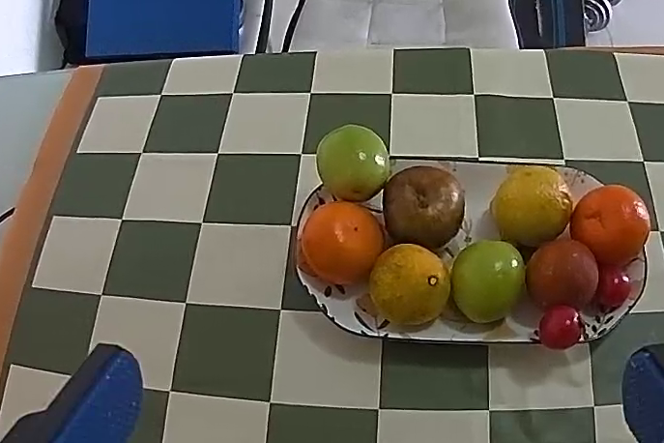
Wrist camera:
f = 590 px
**Question:** Does the yellow citrus appear somewhere other than right of the photo's centre?
**Answer:** no

**Question:** When the brown pear is spotted before the yellow citrus during a straight side-to-side glance across the photo, toward which side, right or left, is the glance moving?
**Answer:** right

**Question:** Would you be wrong to say the white oval plate at (591, 315) is in neither the centre nor the left of the picture?
**Answer:** no

